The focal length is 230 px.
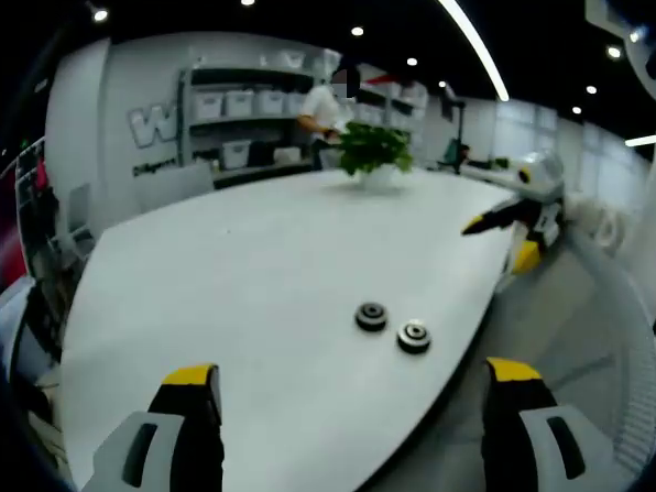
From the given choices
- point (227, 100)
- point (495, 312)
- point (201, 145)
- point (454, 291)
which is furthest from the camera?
point (201, 145)

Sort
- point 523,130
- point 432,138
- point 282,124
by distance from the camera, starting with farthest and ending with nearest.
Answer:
1. point 432,138
2. point 523,130
3. point 282,124

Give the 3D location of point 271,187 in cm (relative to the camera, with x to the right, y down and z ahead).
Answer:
(-26.8, -27.5, 105.7)

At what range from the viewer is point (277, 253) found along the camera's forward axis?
481 millimetres

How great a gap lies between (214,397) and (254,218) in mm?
643

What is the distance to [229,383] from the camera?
8.38 inches

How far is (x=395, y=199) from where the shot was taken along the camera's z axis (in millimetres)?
872

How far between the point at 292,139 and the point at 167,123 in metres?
1.639

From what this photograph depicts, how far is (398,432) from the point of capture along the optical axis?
0.162m

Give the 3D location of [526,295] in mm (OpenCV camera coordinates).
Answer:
(291, 70, 246)

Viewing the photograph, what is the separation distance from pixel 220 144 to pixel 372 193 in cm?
219.5

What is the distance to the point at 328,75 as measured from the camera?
2.265 metres

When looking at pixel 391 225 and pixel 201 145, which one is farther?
pixel 201 145

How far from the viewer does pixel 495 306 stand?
313mm

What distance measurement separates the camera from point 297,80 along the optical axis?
2.226 meters

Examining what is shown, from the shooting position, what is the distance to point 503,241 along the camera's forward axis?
1.773 feet

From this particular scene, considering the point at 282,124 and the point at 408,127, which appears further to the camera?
the point at 408,127

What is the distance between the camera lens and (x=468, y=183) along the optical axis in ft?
4.600

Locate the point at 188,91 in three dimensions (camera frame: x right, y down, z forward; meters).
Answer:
(-1.249, -1.359, 1.448)

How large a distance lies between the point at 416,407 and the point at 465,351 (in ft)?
0.373

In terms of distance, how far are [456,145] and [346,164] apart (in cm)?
150.0

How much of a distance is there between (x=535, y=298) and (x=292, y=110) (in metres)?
2.523

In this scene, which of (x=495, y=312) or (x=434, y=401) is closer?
(x=434, y=401)
